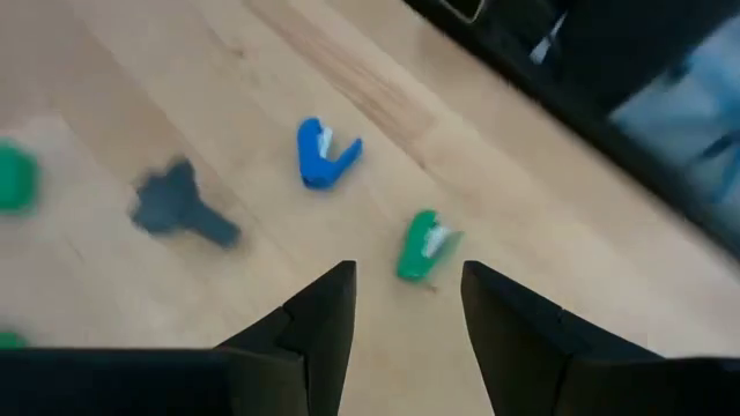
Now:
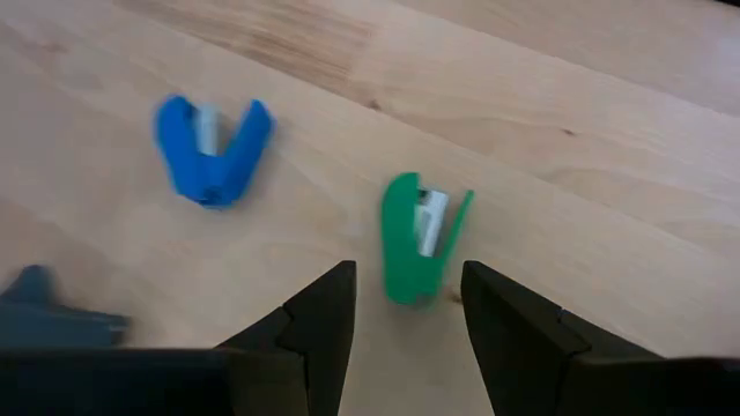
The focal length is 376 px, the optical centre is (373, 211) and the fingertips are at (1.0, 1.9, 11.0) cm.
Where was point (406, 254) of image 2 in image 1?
[415, 253]
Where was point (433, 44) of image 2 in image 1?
[466, 143]
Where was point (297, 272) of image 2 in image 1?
[349, 244]
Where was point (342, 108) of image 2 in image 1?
[403, 160]
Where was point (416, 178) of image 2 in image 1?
[434, 215]
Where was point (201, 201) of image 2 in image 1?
[309, 183]
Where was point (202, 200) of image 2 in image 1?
[311, 182]
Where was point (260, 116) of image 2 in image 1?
[357, 147]
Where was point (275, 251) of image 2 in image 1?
[340, 227]
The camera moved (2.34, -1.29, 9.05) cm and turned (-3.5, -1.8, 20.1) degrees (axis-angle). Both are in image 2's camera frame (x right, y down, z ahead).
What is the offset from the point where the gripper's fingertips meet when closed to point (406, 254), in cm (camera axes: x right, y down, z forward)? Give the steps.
In image 1: (415, 253)
Lens distortion: small
With the camera's turn undone = (415, 253) rotated by (3.5, 1.8, -20.1) degrees = (435, 211)
Disparity in y = 211 - 254 = -43 px
Pixels from centre = 211 - 211 = 0 px
Depth = (focal length × move down - pixels from centre × move ahead) / disparity = (376 × (-1.29) - 0 × 9.05) / (-43) = (-485.04 - 0) / (-43) = -485.04 / (-43) = 11.3 cm
Right of the camera = (x - centre x) × depth / focal length = (406 - 373) × 11.3 / 376 = 1.0 cm
Down from the camera = (y - centre y) × depth / focal length = (254 - 211) × 11.3 / 376 = 1.3 cm
From the fingertips = (right, down, depth) - fingertips = (1.0, 1.3, 11.3) - (1.0, 1.9, 11.0) = (0.0, -0.6, 0.3) cm
Between the fingers? maybe
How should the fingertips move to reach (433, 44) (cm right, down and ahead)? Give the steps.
In image 1: (466, 143)
Lens distortion: small
With the camera's turn undone = (466, 143) rotated by (3.5, 1.8, -20.1) degrees = (446, 88)
Disparity in y = 88 - 44 = 44 px
Pixels from centre = 88 - 211 = -123 px
Depth = (focal length × move down - pixels from centre × move ahead) / disparity = (376 × (-1.29) - (-123) × 9.05) / 44 = (-485.04 - (-1113.15)) / 44 = 628.11 / 44 = 14.3 cm
Right of the camera = (x - centre x) × depth / focal length = (433 - 373) × 14.3 / 376 = 2.3 cm
Down from the camera = (y - centre y) × depth / focal length = (44 - 211) × 14.3 / 376 = -6.4 cm
From the fingertips = (right, down, depth) - fingertips = (2.3, -6.4, 14.3) - (1.0, 1.9, 11.0) = (1.3, -8.3, 3.3) cm
Between the fingers? no
